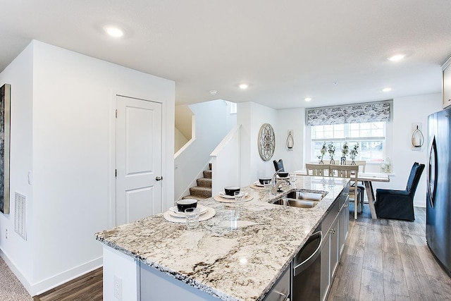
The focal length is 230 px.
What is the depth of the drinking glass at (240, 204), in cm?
171.1
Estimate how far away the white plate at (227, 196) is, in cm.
191.1
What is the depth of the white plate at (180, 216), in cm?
142.1
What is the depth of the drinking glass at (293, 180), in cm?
270.7
